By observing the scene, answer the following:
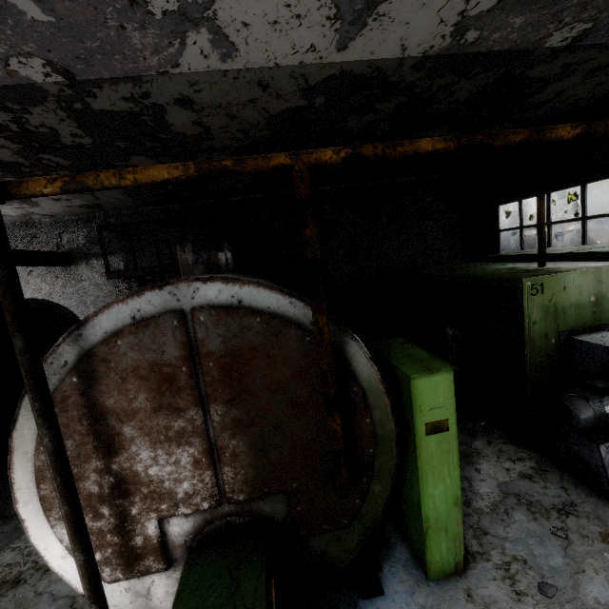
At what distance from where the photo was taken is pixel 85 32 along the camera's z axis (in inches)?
150

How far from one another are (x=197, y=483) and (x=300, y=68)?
615 centimetres

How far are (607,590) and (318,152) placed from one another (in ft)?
16.9

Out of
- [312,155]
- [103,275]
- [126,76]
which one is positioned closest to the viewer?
[312,155]

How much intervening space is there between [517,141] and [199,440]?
12.3 ft

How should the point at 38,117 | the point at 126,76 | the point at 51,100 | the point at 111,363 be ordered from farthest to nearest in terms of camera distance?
the point at 38,117 → the point at 51,100 → the point at 126,76 → the point at 111,363

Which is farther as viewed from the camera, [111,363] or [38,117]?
[38,117]

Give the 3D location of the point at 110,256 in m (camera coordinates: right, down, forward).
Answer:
(-8.47, -2.10, 13.32)

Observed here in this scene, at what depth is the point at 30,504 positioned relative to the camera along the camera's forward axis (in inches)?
109

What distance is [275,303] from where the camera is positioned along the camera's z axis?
2.80 metres

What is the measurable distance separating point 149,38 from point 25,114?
3.13 m

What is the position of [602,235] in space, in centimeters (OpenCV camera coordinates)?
(1581, -366, 1614)

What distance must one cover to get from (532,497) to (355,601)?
2.91m

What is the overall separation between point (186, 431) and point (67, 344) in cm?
128

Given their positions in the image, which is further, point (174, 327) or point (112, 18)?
point (112, 18)

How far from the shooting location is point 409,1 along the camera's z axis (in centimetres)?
402

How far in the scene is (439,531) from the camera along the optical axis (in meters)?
3.38

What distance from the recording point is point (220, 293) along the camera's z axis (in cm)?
273

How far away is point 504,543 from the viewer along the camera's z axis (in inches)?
147

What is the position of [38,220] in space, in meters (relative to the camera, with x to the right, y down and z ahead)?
(-11.18, -3.54, 12.80)

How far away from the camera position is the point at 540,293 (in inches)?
191

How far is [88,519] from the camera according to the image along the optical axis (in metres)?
2.81

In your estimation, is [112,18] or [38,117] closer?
[112,18]
